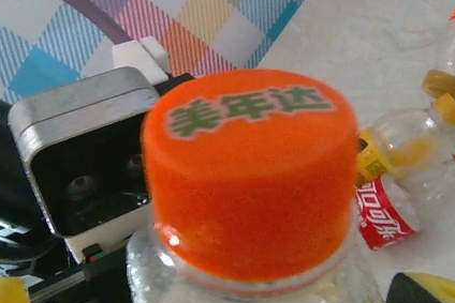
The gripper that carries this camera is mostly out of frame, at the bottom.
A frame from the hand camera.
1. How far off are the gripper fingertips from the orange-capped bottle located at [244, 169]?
0.055 meters
